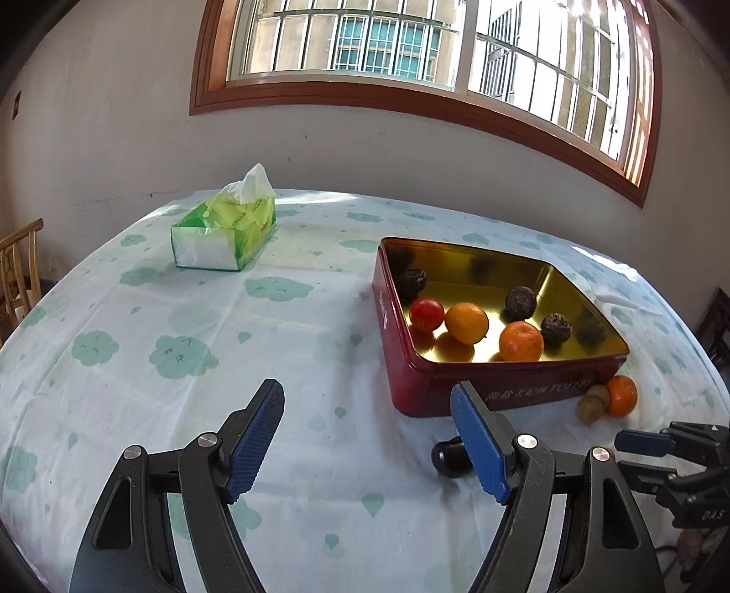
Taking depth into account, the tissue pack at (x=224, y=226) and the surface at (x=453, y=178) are 60.6 cm apart.
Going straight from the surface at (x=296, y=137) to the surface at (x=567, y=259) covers 72.0 cm.
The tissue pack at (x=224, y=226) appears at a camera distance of 26.3 cm.
